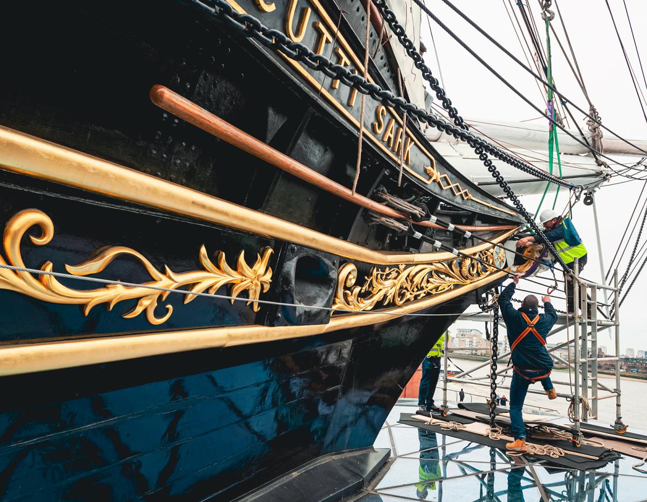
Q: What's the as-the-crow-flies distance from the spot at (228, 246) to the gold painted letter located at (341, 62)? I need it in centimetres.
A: About 136.2 cm.
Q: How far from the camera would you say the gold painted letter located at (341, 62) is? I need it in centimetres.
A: About 330.8 cm.
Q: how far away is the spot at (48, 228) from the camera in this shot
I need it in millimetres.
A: About 2553 mm.
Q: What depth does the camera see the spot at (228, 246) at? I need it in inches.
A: About 124.0 in.
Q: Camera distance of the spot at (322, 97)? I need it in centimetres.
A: About 324.9 cm.
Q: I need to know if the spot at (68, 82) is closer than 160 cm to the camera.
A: No.
